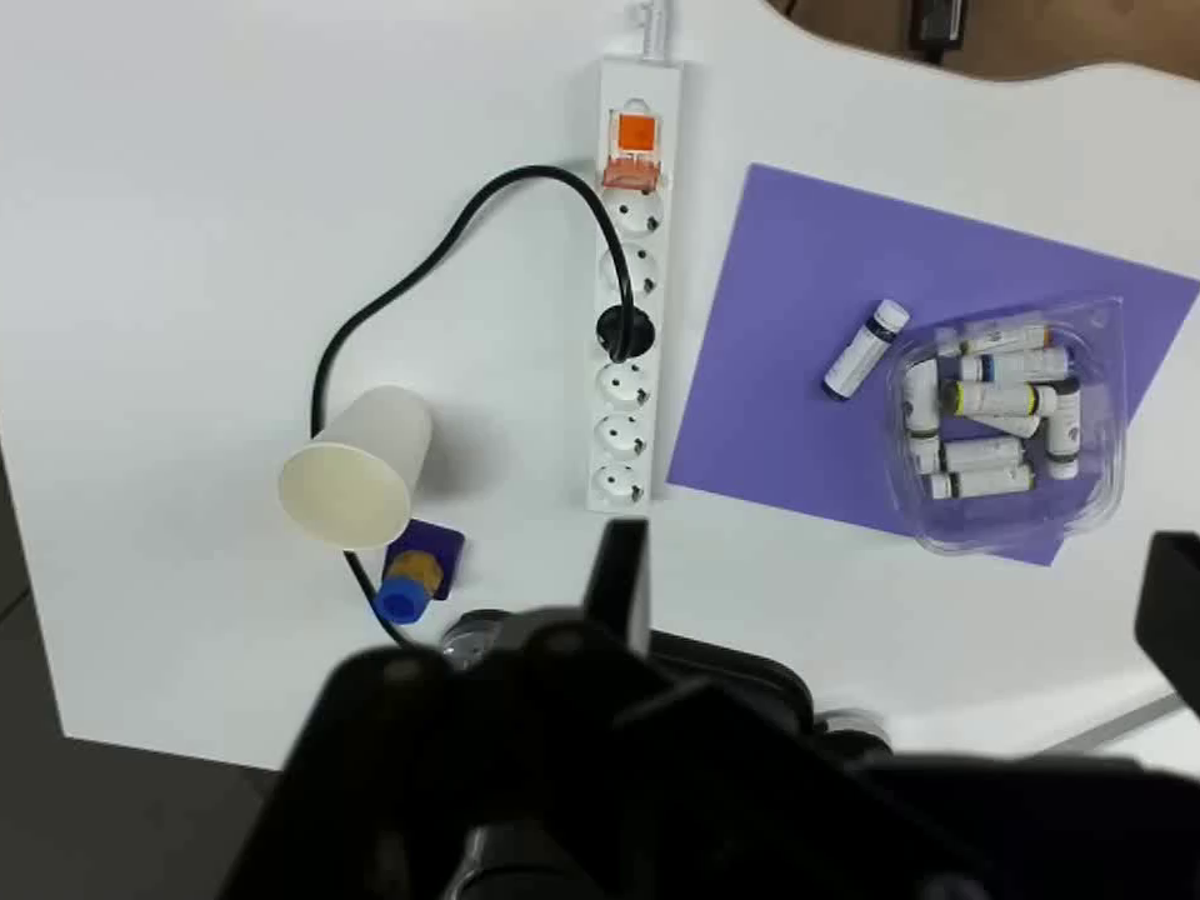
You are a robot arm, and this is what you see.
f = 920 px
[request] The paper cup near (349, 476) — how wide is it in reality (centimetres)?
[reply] 7.8 centimetres.
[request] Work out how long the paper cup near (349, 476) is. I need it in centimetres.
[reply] 11.7 centimetres.
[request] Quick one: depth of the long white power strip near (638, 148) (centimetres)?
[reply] 55.7 centimetres.
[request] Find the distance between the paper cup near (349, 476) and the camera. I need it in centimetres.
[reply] 58.6 centimetres.
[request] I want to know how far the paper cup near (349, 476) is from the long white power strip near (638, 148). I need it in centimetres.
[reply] 27.6 centimetres.
